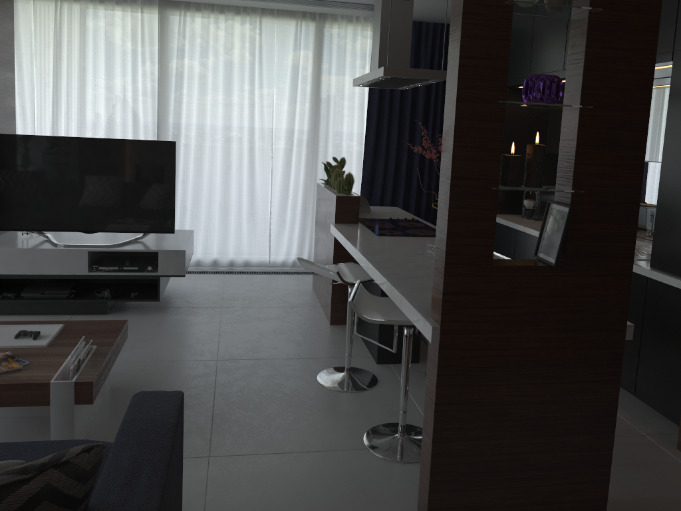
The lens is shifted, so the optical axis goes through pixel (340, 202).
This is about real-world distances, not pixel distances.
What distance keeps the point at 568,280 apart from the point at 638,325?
1503 mm

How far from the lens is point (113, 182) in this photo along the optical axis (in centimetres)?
436

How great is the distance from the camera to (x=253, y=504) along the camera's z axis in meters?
2.23

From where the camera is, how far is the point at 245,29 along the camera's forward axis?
566cm

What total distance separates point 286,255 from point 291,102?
1.54 meters

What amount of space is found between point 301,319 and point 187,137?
2.29 metres

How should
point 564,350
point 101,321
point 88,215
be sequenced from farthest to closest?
point 88,215, point 101,321, point 564,350

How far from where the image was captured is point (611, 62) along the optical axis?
6.68 feet

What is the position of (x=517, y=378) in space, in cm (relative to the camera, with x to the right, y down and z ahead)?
(64, 63, 213)

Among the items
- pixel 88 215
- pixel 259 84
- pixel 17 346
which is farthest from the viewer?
pixel 259 84

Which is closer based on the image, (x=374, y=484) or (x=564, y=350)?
(x=564, y=350)

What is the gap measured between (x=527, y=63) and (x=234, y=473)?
3.65 meters

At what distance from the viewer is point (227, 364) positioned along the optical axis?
3524 millimetres

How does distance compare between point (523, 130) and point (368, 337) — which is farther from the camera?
point (523, 130)

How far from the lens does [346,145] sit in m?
6.00

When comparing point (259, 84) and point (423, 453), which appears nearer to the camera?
point (423, 453)

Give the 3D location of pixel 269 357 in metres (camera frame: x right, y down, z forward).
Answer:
(-0.44, 0.96, 3.67)

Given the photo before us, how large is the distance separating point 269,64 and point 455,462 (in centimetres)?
441

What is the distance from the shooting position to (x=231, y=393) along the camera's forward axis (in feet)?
10.3

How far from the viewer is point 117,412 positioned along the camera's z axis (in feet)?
9.44

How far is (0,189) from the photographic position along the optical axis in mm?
4230

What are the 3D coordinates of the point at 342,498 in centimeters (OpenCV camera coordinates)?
(1, 115, 229)

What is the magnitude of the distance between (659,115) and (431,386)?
275 cm
